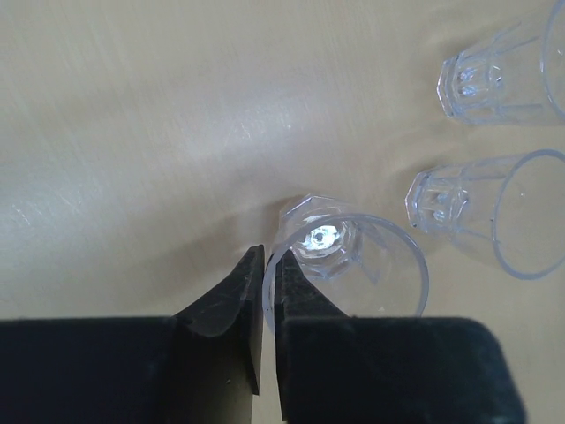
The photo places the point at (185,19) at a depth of 149 mm.
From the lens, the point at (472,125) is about 213 mm away.
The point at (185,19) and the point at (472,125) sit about 174 mm from each other.
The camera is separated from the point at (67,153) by 142 mm.
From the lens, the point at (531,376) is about 272 mm away.
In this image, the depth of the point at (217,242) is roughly 169 mm.
